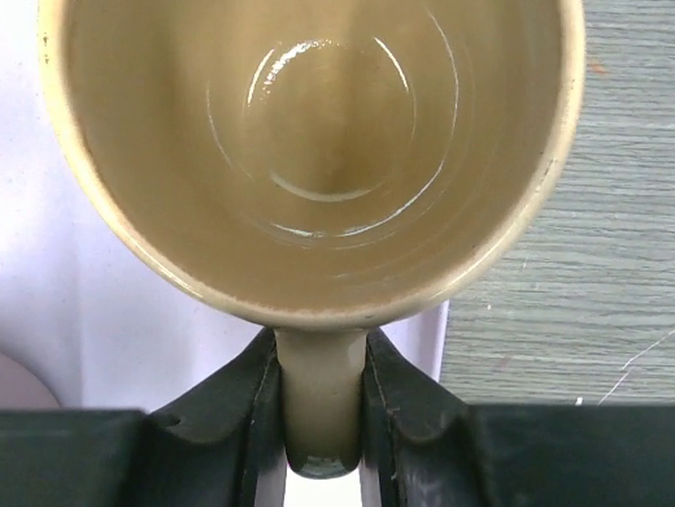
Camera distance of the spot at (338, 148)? 5.8 in.
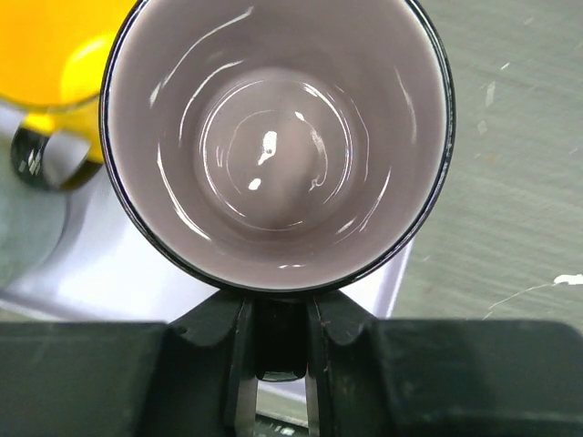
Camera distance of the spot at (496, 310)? 10.0 in.
